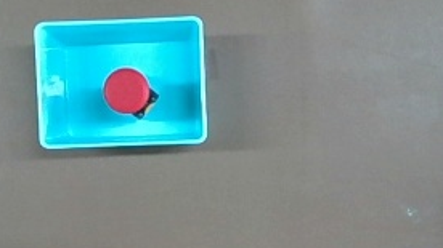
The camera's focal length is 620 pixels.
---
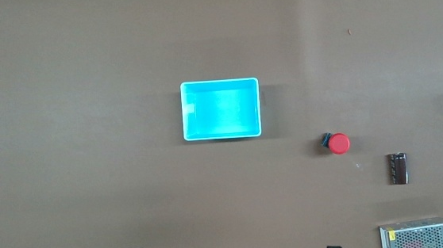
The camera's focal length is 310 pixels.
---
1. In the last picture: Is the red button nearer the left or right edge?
right
